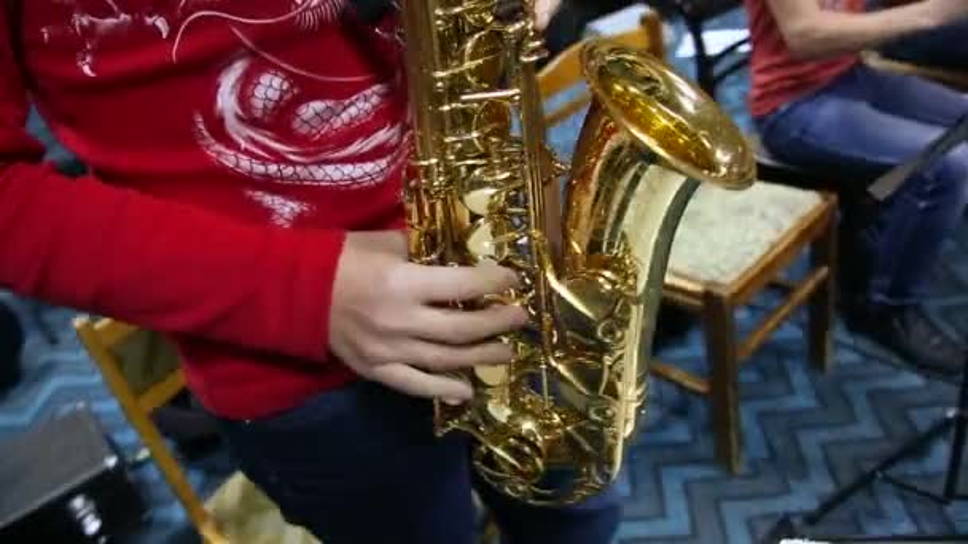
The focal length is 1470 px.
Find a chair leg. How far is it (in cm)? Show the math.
Location: (723, 377)
Edge pixels: (717, 293), (733, 473)
Size in the image = √((733 - 717)² + (473 - 293)²) = 181 px
True size ≈ 35.2 cm
Depth = focal length × true size / size in the image = 1470 × 35.2 / 181 = 285.9 cm
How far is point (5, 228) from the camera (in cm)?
167.1
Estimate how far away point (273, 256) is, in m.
1.715
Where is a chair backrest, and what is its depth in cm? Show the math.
Location: (572, 66)
Edge pixels: (543, 97), (661, 21)
Size in the image = √((661 - 543)² + (97 - 21)²) = 140 px
True size ≈ 26.7 cm
Depth = focal length × true size / size in the image = 1470 × 26.7 / 140 = 280.4 cm
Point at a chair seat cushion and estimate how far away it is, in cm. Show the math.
Location: (734, 229)
Edge pixels: (669, 264), (814, 191)
Size in the image = √((814 - 669)² + (264 - 191)²) = 162 px
True size ≈ 31.4 cm
Depth = focal length × true size / size in the image = 1470 × 31.4 / 162 = 284.9 cm
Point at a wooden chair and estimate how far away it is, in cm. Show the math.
Location: (747, 272)
Edge pixels: (623, 37), (737, 470)
Size in the image = √((737 - 623)² + (470 - 37)²) = 448 px
True size ≈ 87.0 cm
Depth = focal length × true size / size in the image = 1470 × 87.0 / 448 = 285.5 cm
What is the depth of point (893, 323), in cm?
318.2
